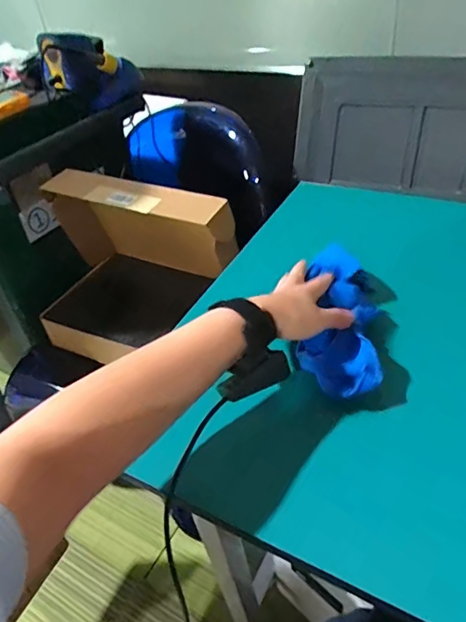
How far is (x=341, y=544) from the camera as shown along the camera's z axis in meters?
0.761

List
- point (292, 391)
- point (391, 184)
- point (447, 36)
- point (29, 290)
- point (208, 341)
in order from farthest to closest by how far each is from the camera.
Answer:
point (29, 290) → point (447, 36) → point (391, 184) → point (292, 391) → point (208, 341)

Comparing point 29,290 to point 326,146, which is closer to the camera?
point 326,146

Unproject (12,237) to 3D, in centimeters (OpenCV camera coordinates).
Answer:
(-56.5, -18.9, 121.5)

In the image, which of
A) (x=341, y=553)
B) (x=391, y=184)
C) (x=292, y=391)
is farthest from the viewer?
(x=391, y=184)

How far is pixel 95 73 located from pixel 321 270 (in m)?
0.972

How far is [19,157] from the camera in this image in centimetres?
105.1

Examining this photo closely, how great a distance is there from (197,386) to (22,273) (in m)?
1.071

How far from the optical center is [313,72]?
1.098 meters

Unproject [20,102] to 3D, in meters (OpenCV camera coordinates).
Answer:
(-0.525, -0.514, 1.172)

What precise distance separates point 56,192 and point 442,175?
0.819 m

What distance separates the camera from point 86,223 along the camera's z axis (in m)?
1.217

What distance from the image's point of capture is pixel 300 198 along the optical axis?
0.803 metres

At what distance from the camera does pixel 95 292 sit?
1.158 m

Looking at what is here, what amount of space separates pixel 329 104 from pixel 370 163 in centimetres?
16.3

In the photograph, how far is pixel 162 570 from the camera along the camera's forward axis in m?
1.086

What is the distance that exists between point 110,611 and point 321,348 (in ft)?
2.955

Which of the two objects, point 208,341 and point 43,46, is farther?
point 43,46

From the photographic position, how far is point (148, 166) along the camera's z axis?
147.2 centimetres

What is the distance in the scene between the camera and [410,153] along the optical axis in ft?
3.342

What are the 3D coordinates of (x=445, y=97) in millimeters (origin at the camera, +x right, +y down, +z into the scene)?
(430, -433, 959)

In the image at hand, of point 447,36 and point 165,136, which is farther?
point 165,136

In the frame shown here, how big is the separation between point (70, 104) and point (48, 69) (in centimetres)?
9.1
